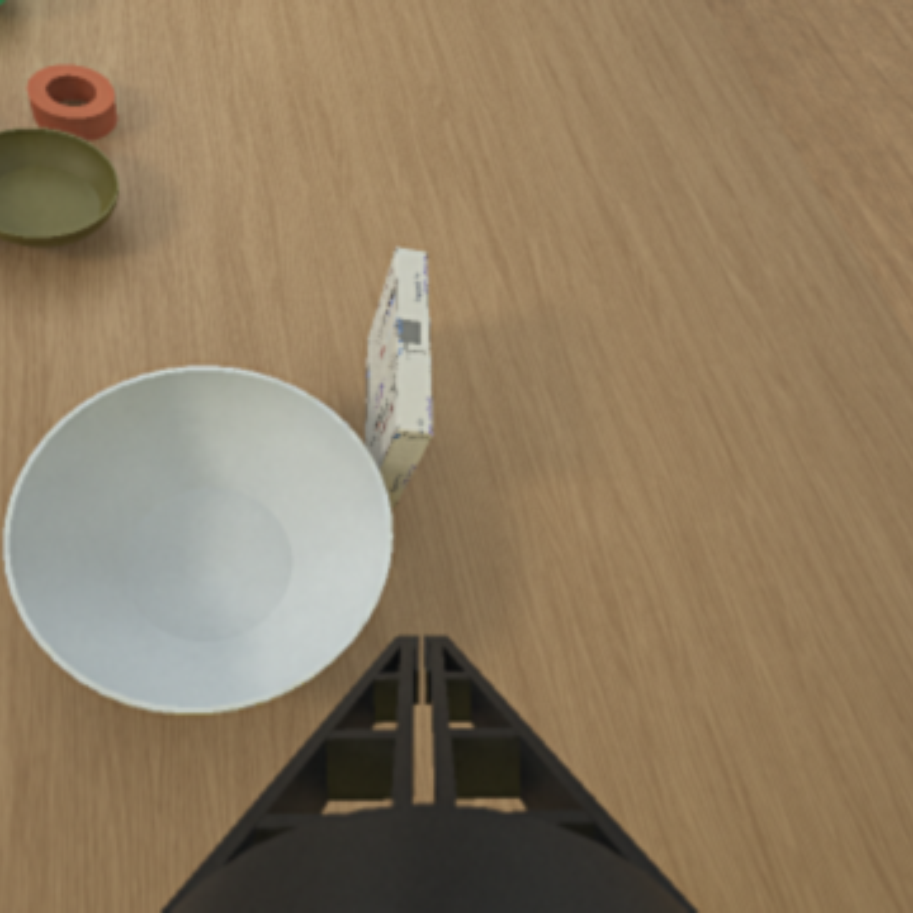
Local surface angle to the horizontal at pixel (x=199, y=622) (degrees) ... 0
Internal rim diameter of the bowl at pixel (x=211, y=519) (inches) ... 7
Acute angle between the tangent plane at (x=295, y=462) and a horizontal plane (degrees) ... 43
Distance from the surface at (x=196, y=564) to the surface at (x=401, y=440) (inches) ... 5
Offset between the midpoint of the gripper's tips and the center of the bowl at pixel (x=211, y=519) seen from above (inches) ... 4
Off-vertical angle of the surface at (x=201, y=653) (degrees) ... 59
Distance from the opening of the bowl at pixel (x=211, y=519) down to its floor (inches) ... 2
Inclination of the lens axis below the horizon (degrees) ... 56
